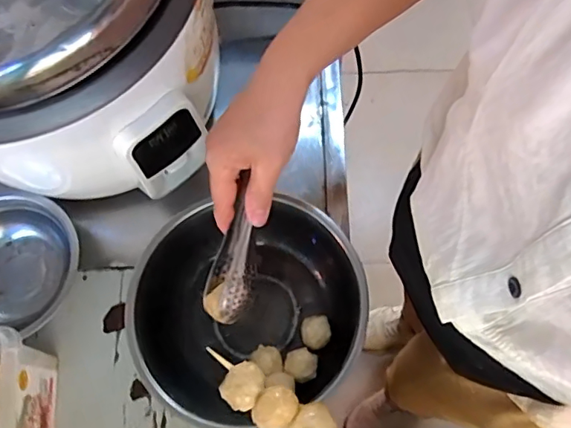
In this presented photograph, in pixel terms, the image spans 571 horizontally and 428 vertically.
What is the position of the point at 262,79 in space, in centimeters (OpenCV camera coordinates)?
(-1.9, -10.8, 41.3)

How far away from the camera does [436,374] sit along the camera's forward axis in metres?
0.652

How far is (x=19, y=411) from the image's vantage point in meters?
0.472

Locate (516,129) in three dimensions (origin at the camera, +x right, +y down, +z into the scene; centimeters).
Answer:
(11.8, -4.3, 25.8)

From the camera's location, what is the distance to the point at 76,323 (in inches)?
22.71

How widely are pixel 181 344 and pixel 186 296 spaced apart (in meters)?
0.048

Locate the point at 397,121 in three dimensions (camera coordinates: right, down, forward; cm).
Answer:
(28.7, -23.8, 130.5)

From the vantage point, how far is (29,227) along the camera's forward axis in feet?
1.933

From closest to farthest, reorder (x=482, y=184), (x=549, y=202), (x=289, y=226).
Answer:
(x=549, y=202) < (x=482, y=184) < (x=289, y=226)

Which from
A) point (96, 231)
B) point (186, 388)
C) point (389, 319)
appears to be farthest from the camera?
point (389, 319)

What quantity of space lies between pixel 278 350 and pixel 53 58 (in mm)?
340

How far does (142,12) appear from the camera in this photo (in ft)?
1.257

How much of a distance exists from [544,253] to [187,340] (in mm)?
376

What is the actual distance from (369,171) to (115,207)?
81.9cm

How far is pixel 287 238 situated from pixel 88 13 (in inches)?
12.04

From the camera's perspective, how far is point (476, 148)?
29.5 cm

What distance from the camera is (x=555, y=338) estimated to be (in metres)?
0.287

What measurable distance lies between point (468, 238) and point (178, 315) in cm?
31.5

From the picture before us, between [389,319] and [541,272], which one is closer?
[541,272]

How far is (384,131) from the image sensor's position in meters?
1.302

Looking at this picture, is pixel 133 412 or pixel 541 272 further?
pixel 133 412

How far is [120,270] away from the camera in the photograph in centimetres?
59.0
